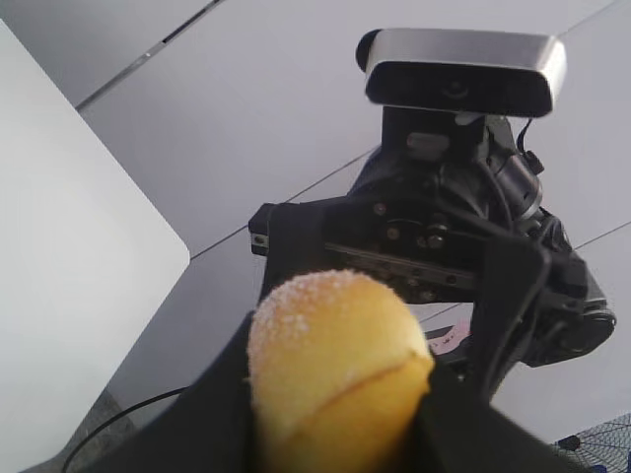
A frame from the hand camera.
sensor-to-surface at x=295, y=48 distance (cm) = 88.3
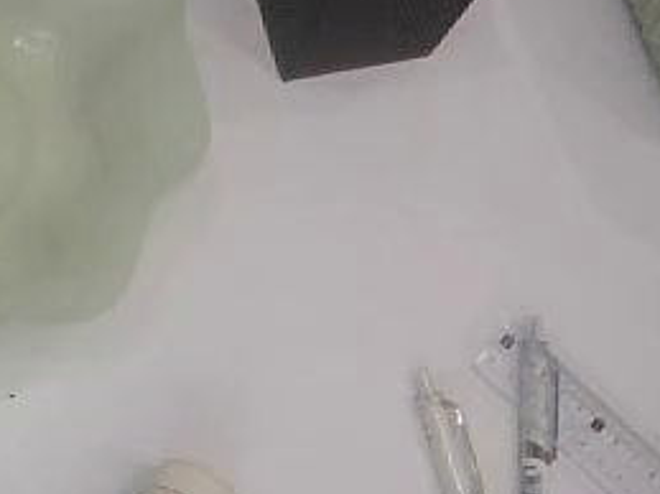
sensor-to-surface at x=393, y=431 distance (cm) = 50.8
